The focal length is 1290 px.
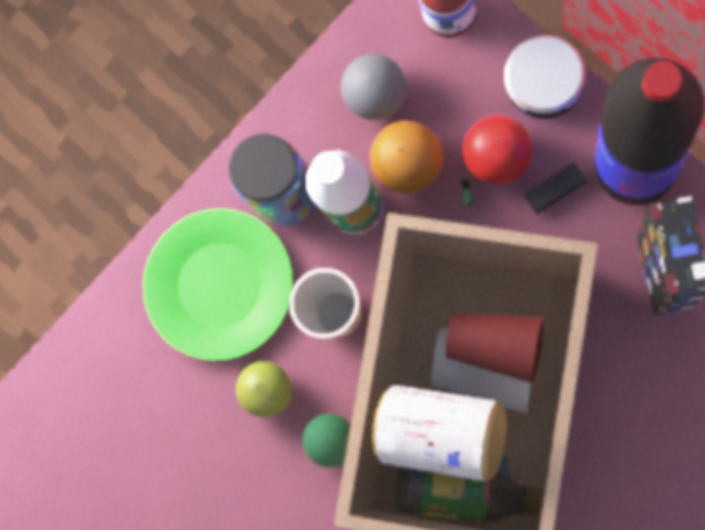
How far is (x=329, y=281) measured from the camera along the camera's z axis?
53.33 inches

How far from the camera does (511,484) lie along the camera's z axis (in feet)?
4.095

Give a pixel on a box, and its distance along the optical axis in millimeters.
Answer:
(673,256), 1193 millimeters

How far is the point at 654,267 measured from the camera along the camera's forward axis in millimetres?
1264

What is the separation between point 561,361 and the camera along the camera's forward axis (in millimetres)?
1358

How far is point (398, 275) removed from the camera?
1.292 m

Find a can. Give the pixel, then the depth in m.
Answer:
(440,433), 1.170 m

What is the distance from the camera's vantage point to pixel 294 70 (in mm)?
1454

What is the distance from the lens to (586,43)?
7.675ft

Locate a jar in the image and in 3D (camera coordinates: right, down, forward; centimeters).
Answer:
(271,179), at (-8.1, -8.6, 130.1)

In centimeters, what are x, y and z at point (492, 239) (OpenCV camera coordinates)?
(13.3, -2.5, 122.0)

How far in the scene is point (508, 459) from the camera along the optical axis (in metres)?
1.350

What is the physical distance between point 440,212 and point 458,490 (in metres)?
0.327

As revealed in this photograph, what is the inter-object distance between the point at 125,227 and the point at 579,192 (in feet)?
4.067

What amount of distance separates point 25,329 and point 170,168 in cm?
40.6

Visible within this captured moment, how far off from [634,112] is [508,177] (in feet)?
0.821

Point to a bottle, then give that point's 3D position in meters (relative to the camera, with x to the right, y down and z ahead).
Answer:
(463, 496), at (0.106, 0.221, 1.225)

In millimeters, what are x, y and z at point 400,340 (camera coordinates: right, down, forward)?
(52, 82, 1386)
